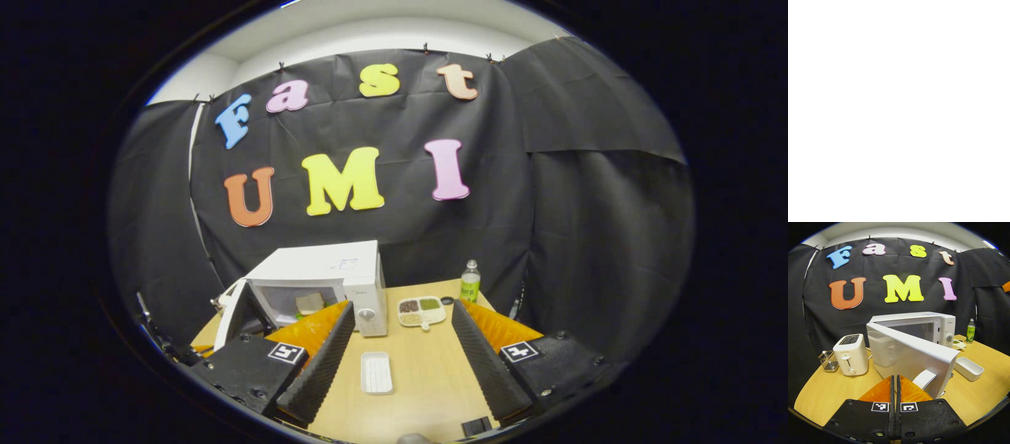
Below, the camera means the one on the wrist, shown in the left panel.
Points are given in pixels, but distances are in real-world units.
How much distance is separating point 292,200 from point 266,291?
488mm

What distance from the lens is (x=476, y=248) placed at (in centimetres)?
89.2

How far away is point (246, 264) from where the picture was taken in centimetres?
84.7

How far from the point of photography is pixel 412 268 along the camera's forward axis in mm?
922

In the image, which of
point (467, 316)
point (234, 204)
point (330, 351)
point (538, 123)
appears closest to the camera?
point (330, 351)

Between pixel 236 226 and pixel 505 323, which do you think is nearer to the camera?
pixel 505 323

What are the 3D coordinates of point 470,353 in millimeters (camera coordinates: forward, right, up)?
(90, 44, -86)

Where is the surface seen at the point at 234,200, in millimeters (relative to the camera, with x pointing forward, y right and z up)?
(758, -851, 156)

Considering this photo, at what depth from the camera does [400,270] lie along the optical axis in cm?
91.9

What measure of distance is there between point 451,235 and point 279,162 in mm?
887

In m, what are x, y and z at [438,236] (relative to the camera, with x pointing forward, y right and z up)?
(0.887, 0.188, -0.046)

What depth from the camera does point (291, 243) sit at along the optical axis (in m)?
0.849

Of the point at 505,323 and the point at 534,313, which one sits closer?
the point at 505,323

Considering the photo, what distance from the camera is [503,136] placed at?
0.754m

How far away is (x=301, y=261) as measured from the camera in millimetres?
572

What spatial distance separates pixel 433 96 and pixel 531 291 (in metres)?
1.250

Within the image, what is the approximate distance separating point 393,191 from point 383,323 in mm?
595

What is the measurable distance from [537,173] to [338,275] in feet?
3.193

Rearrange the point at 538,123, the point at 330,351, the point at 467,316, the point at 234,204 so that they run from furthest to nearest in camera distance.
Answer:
the point at 234,204, the point at 538,123, the point at 467,316, the point at 330,351

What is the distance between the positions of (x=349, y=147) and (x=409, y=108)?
345 millimetres

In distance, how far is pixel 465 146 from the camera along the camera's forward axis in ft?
2.544

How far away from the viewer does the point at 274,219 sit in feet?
2.656
